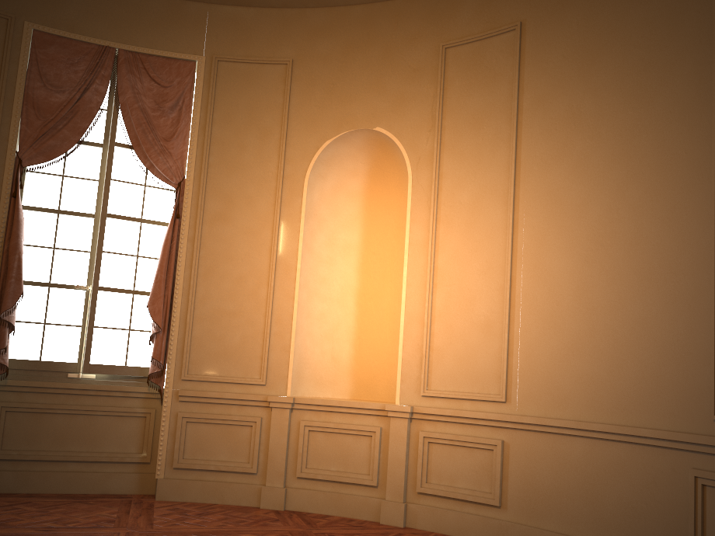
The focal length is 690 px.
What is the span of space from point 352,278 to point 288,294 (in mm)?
629

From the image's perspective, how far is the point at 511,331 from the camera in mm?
4796

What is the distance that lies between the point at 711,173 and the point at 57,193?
4976 mm

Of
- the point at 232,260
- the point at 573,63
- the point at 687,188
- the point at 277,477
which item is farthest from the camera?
the point at 232,260

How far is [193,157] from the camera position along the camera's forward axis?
6.00m

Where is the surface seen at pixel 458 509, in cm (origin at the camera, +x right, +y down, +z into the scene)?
(72, 173, 484)

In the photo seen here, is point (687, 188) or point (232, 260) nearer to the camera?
point (687, 188)

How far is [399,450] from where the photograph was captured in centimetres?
513

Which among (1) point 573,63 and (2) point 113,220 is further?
(2) point 113,220

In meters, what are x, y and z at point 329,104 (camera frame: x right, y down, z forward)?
(-0.23, -1.39, 5.96)

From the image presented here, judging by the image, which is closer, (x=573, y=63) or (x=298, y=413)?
(x=573, y=63)

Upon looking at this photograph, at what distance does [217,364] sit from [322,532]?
1710 mm

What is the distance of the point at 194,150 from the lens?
6010 mm

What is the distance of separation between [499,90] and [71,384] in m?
4.14

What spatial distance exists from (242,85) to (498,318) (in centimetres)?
305

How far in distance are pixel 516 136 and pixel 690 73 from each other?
1.34 metres

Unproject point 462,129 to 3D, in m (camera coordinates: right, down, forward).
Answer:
(0.81, -1.08, 5.37)

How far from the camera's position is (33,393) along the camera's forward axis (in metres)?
5.66

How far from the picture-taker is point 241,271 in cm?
584

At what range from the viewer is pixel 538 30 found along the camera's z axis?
505 centimetres

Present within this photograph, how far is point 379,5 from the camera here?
19.6 feet

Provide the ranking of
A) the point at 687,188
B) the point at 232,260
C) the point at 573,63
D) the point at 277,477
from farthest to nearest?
the point at 232,260 > the point at 277,477 > the point at 573,63 > the point at 687,188

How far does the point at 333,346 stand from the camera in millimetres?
5962
